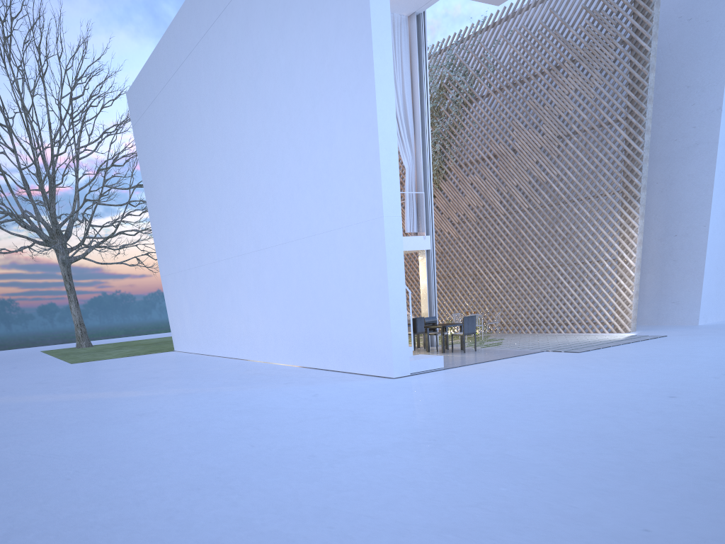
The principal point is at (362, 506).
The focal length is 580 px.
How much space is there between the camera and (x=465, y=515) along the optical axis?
2133 millimetres

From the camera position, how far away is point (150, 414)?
15.7 ft

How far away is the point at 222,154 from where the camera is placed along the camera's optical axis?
7447 mm

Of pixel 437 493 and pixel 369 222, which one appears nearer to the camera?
pixel 437 493

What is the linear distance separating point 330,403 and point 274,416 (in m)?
0.52

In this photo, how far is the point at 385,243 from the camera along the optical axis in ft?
16.7

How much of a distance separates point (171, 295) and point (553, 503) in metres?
10.5

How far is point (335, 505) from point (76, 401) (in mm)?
4605

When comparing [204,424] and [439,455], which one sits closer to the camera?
[439,455]

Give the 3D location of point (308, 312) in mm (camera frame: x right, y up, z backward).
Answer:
(-613, 2191, -6596)

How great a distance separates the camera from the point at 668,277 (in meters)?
7.97

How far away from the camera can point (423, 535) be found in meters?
1.99

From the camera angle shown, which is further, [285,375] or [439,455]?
[285,375]

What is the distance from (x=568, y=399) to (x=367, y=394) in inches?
63.4

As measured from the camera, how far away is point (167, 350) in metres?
12.1

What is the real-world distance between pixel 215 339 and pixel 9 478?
6.75 m

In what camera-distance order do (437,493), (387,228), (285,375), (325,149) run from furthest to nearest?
(285,375) → (325,149) → (387,228) → (437,493)

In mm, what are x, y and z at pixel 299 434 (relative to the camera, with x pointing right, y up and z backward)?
(-394, 446, -3621)

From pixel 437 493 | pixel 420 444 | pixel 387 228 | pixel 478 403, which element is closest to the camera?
pixel 437 493

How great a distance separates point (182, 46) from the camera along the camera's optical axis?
7658 millimetres

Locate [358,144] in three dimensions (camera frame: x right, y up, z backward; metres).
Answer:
(-0.03, 3.15, -5.07)

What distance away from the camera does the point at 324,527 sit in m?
2.14

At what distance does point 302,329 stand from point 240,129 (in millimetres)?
2487
